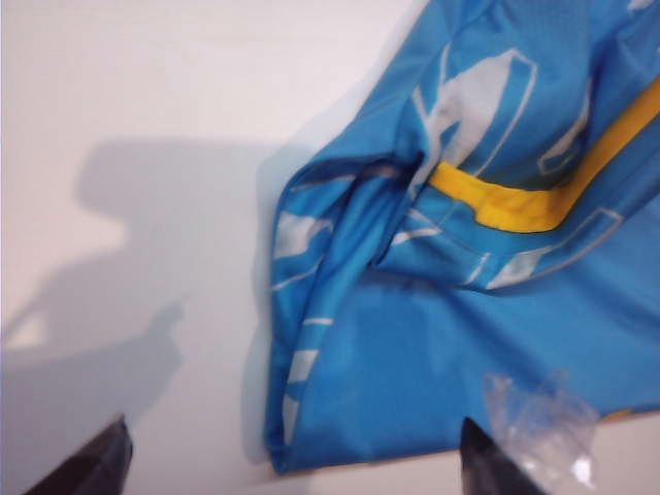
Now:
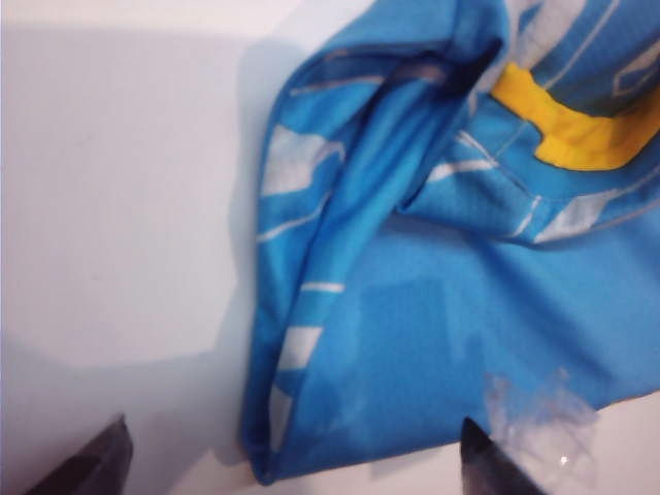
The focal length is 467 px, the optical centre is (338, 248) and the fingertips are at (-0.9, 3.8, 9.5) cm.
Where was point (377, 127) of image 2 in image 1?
[353, 208]
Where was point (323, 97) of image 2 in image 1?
[313, 191]
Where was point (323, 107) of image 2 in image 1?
[313, 198]
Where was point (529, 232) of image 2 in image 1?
[480, 280]
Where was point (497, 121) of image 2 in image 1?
[436, 201]
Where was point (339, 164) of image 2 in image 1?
[329, 235]
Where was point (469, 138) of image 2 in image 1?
[417, 214]
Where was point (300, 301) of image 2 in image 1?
[302, 332]
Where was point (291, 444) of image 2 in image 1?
[299, 438]
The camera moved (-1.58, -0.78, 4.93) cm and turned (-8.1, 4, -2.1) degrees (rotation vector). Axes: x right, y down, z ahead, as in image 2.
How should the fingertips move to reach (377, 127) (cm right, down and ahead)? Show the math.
Same point in image 1: (353, 208)
Lens distortion: small
With the camera's turn undone = (353, 208) rotated by (8.1, -4, 2.1) degrees = (323, 140)
Disparity in x = 323 - 377 = -54 px
Pixels from centre = 323 - 338 = -15 px
Depth = (focal length * move right - pixels from centre * move ahead) / disparity = (467 * (-1.58) - (-15) * 4.93) / (-54) = (-737.86 - (-73.95)) / (-54) = -663.91 / (-54) = 12.3 cm
Right of the camera = (x - centre x) * depth / focal length = (377 - 338) * 12.3 / 467 = 1.0 cm
Down from the camera = (y - centre y) * depth / focal length = (127 - 248) * 12.3 / 467 = -3.2 cm
Offset = (right, down, depth) - fingertips = (1.0, -3.2, 12.3) - (-0.9, 3.8, 9.5) = (1.9, -7.0, 2.8) cm
Is that point where the fingertips would close? no
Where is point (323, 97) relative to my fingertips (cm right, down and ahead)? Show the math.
Same point in image 1: (313, 191)
Lens distortion: small
With the camera's turn undone = (313, 191) rotated by (8.1, -4, 2.1) degrees = (282, 120)
Disparity in x = 282 - 323 = -41 px
Pixels from centre = 282 - 338 = -56 px
Depth = (focal length * move right - pixels from centre * move ahead) / disparity = (467 * (-1.58) - (-56) * 4.93) / (-41) = (-737.86 - (-276.08)) / (-41) = -461.78 / (-41) = 11.3 cm
Right of the camera = (x - centre x) * depth / focal length = (323 - 338) * 11.3 / 467 = -0.4 cm
Down from the camera = (y - centre y) * depth / focal length = (97 - 248) * 11.3 / 467 = -3.7 cm
Offset = (right, down, depth) - fingertips = (-0.4, -3.7, 11.3) - (-0.9, 3.8, 9.5) = (0.5, -7.5, 1.8) cm
Is that point where the fingertips would close? no
